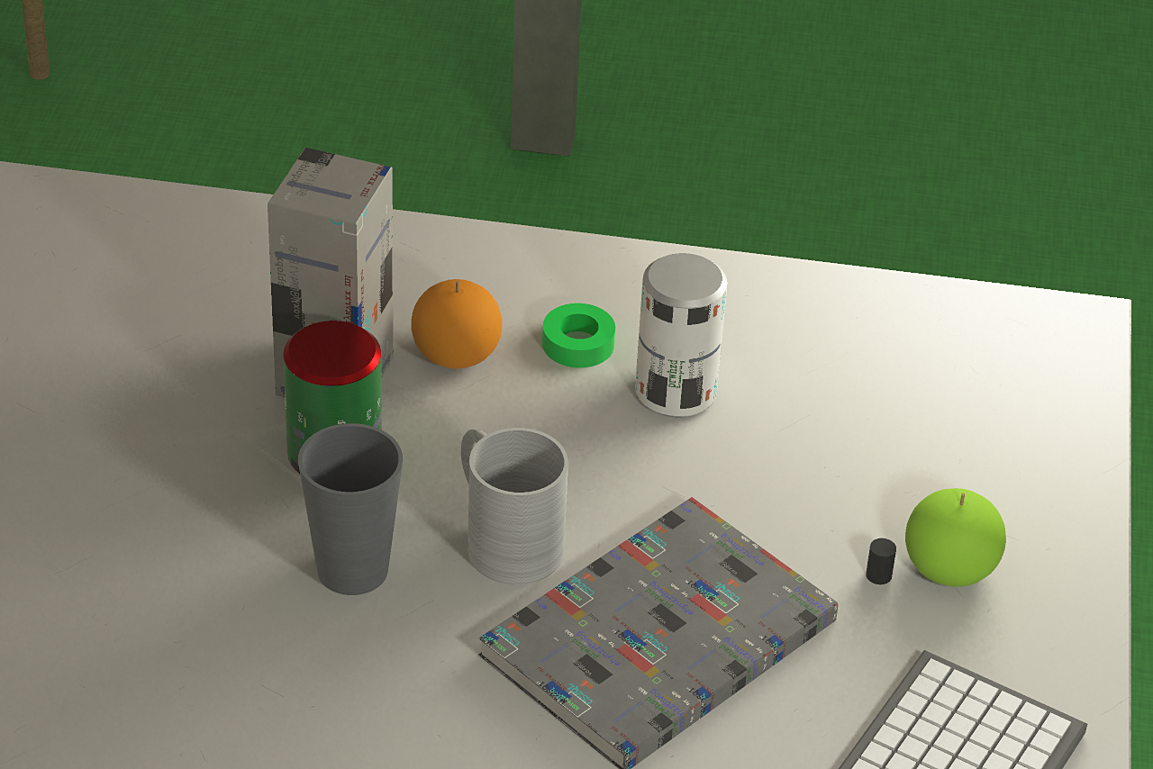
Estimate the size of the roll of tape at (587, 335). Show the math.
Real size ~ 5.9 cm
Endpoints: (542, 335), (614, 335)
Size in pixels = 614 - 542 = 72 px
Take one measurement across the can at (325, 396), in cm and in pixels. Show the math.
Real size ~ 7.3 cm
Endpoints: (284, 398), (381, 394)
Size in pixels = sqrt((381 - 284)**2 + (398 - 394)**2) = 97 px
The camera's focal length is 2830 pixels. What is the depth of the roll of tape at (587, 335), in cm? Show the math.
Depth = focal length * real size / size in pixels = 2830 * 5.9 / 72 = 231.9 cm
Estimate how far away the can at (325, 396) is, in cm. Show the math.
Depth = focal length * real size / size in pixels = 2830 * 7.3 / 97 = 213.0 cm
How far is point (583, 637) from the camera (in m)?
2.051
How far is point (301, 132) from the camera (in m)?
3.881
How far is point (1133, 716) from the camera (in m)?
3.133
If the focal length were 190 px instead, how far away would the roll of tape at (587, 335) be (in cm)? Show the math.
Depth = focal length * real size / size in pixels = 190 * 5.9 / 72 = 15.6 cm
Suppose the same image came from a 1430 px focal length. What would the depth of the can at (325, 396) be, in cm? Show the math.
Depth = focal length * real size / size in pixels = 1430 * 7.3 / 97 = 107.6 cm
